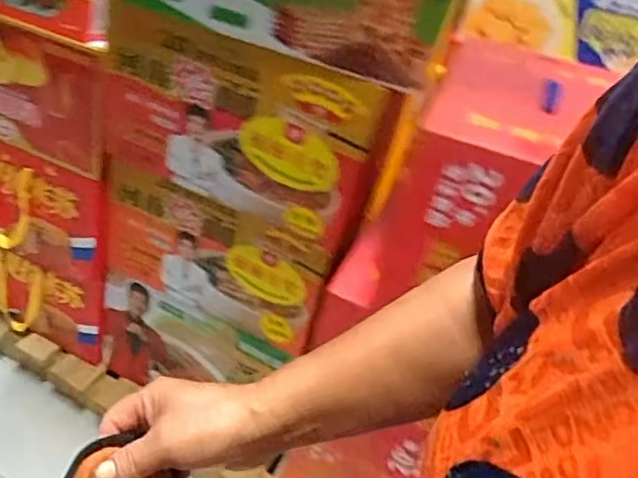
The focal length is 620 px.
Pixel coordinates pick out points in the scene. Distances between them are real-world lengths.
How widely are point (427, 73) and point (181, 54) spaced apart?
0.34 metres

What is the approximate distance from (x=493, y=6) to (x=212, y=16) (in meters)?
0.89

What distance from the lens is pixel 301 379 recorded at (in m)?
0.41

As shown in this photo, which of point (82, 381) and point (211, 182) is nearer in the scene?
point (211, 182)

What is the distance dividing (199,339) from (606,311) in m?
1.08

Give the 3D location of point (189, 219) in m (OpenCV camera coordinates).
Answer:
(-0.230, -0.035, 1.082)

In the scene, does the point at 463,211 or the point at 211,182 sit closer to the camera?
the point at 463,211

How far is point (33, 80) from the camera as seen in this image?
99.9cm

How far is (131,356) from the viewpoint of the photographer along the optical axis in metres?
1.37

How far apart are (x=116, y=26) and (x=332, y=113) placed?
33.5 cm

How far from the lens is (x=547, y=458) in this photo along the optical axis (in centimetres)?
22.9

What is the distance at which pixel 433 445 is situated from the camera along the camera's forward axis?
0.953ft

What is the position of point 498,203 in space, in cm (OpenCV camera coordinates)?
(18.5, -3.9, 67.2)

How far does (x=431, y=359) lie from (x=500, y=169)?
30.6 centimetres

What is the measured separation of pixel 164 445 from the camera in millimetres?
393

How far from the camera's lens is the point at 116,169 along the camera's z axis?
3.467 ft

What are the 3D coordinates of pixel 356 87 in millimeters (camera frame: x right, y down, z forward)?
(46, -193, 783)

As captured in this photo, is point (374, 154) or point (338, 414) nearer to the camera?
point (338, 414)

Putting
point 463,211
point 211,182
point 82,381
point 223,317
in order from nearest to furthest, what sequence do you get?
1. point 463,211
2. point 211,182
3. point 223,317
4. point 82,381

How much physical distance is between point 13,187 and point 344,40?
74.7 centimetres

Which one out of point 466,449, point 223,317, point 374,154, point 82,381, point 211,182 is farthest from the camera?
point 82,381

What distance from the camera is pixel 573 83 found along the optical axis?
0.96 metres

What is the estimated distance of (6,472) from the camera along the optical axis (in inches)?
50.30
